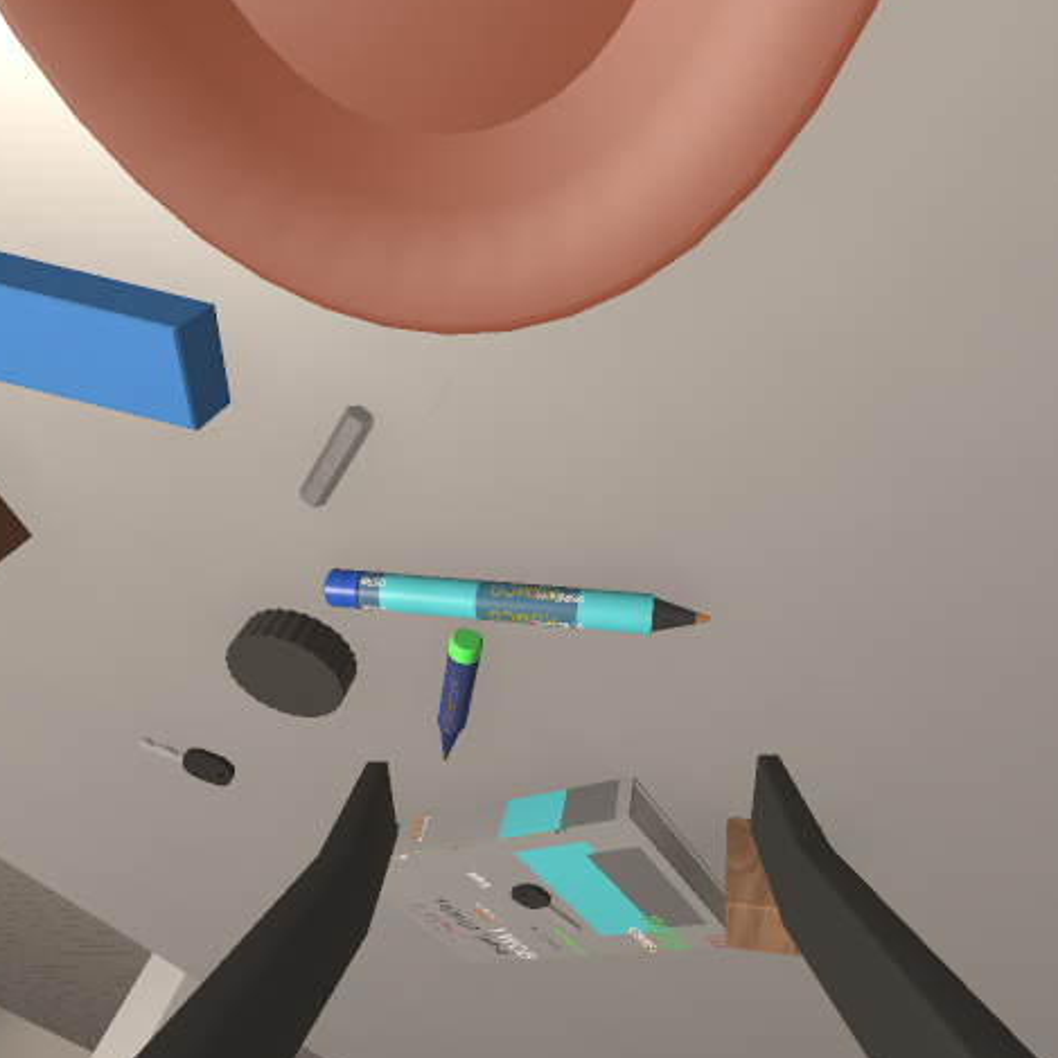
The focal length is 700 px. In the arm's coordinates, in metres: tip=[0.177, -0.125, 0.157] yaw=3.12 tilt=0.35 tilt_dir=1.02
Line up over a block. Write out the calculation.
Block: at (84, 337)
Going straight down, the gripper lands at: (625, 521)
Error right in the image ≈ -0.154 m
Error up in the image ≈ 0.063 m
Image right, in the arm's axes = (cos(yaw), sin(yaw)) = (cos(3.12), sin(3.12)) = (-1.000, 0.022)
Image up, in the arm's axes = (-sin(yaw), cos(yaw)) = (-0.022, -1.000)
Move = error right · image right + error up · image up = -0.154 · (-1.000, 0.022) + 0.063 · (-0.022, -1.000) = (0.153, -0.066) m
New position = tip + move = (0.177, -0.125) + (0.153, -0.066) = (0.330, -0.191) m
Distance to move = √(0.153² + (-0.066)²) = 0.167 m
Lined up before moving (within 0.02 m)? 0.167 ≥ 0.02, so no
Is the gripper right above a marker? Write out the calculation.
Marker: at (506, 601)
Going straight down, the gripper lands at: (625, 521)
Error right in the image ≈ -0.040 m
Error up in the image ≈ -0.030 m
Image right, in the arm's axes = (cos(yaw), sin(yaw)) = (cos(3.12), sin(3.12)) = (-1.000, 0.022)
Image up, in the arm's axes = (-sin(yaw), cos(yaw)) = (-0.022, -1.000)
Move = error right · image right + error up · image up = -0.040 · (-1.000, 0.022) + (-0.030) · (-0.022, -1.000) = (0.041, 0.029) m
New position = tip + move = (0.177, -0.125) + (0.041, 0.029) = (0.218, -0.096) m
Distance to move = √(0.041² + 0.029²) = 0.050 m
Lined up (within 0.02 m)? 0.050 ≥ 0.02, so no
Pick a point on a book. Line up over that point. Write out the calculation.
Book: at (569, 856)
Going straight down, the gripper lands at: (625, 521)
Error right in the image ≈ -0.018 m
Error up in the image ≈ -0.186 m
Image right, in the arm's axes = (cos(yaw), sin(yaw)) = (cos(3.12), sin(3.12)) = (-1.000, 0.022)
Image up, in the arm's axes = (-sin(yaw), cos(yaw)) = (-0.022, -1.000)
Move = error right · image right + error up · image up = -0.018 · (-1.000, 0.022) + (-0.186) · (-0.022, -1.000) = (0.022, 0.186) m
New position = tip + move = (0.177, -0.125) + (0.022, 0.186) = (0.199, 0.061) m
Distance to move = √(0.022² + 0.186²) = 0.187 m
Lined up before moving (within 0.02 m)? 0.187 ≥ 0.02, so no
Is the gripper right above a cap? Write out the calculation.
Cap: at (292, 664)
Going straight down, the gripper lands at: (625, 521)
Error right in the image ≈ -0.133 m
Error up in the image ≈ -0.075 m
Image right, in the arm's axes = (cos(yaw), sin(yaw)) = (cos(3.12), sin(3.12)) = (-1.000, 0.022)
Image up, in the arm's axes = (-sin(yaw), cos(yaw)) = (-0.022, -1.000)
Move = error right · image right + error up · image up = -0.133 · (-1.000, 0.022) + (-0.075) · (-0.022, -1.000) = (0.135, 0.072) m
New position = tip + move = (0.177, -0.125) + (0.135, 0.072) = (0.312, -0.053) m
Distance to move = √(0.135² + 0.072²) = 0.153 m
Lined up (within 0.02 m)? 0.153 ≥ 0.02, so no
